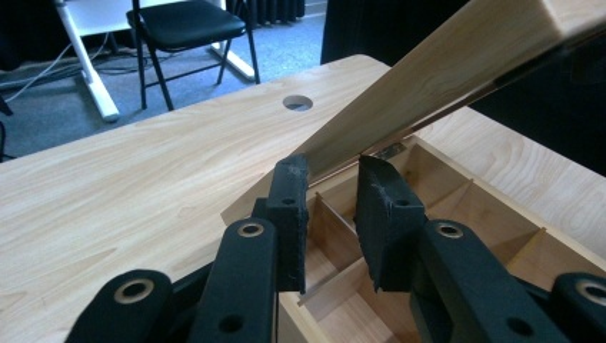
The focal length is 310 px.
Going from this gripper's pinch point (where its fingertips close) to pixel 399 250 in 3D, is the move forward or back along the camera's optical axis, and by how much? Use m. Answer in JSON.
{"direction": "back", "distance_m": 0.038}

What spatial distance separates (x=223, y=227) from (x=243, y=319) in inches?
11.36

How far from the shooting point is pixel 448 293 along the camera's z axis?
0.06m

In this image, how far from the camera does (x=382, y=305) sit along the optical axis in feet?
0.84

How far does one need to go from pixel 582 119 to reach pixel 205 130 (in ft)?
3.14

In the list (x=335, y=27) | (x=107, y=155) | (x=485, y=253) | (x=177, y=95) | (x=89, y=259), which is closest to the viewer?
(x=485, y=253)

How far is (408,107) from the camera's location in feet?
0.27

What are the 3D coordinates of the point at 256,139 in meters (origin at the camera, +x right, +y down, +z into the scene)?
(-0.065, -0.046, 0.435)

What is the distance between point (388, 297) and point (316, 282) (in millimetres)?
68

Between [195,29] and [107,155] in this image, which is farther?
[195,29]

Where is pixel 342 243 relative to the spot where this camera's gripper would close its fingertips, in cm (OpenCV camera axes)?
(2.4, 5.4, 15.3)

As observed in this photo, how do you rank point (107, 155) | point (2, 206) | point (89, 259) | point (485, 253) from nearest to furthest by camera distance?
point (485, 253) → point (89, 259) → point (2, 206) → point (107, 155)

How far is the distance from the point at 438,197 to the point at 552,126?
0.79 meters

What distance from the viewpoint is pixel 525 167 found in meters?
0.44

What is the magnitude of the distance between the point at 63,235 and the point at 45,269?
37 mm

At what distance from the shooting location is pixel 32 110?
55.94 inches

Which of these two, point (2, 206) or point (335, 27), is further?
point (335, 27)

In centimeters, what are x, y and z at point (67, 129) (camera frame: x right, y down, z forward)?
(-103.1, -18.7, 134.8)

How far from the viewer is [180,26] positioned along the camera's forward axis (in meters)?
1.13

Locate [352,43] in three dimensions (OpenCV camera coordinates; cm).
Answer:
(21.1, -55.2, 133.0)

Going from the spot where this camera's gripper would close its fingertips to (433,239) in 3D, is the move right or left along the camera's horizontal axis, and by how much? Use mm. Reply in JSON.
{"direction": "right", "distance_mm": 18}

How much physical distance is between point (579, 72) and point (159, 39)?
3.796ft

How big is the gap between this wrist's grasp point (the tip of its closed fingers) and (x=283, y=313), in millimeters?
124

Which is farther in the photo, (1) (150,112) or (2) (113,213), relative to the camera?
(1) (150,112)

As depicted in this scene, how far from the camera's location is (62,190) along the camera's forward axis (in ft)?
1.13

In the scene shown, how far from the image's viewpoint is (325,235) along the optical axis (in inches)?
11.20

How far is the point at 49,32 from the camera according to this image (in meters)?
1.63
